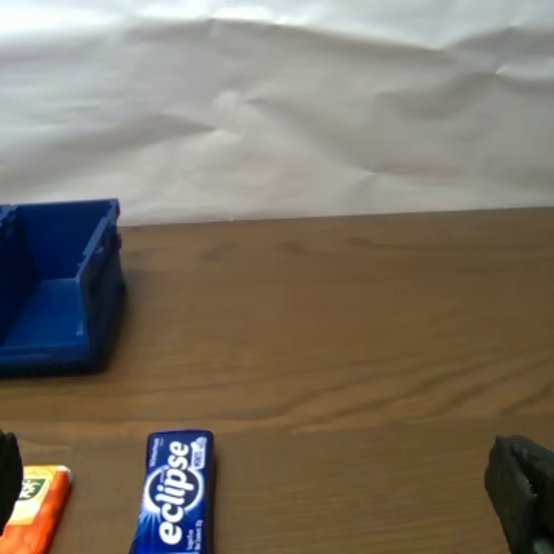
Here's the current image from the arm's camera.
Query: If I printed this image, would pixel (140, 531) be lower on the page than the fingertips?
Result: yes
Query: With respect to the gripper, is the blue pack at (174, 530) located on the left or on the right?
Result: left
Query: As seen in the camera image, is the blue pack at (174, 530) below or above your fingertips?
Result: below
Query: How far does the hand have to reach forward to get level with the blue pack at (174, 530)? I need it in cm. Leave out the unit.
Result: 8.5
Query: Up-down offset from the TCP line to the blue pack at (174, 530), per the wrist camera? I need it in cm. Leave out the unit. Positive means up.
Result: -14.9
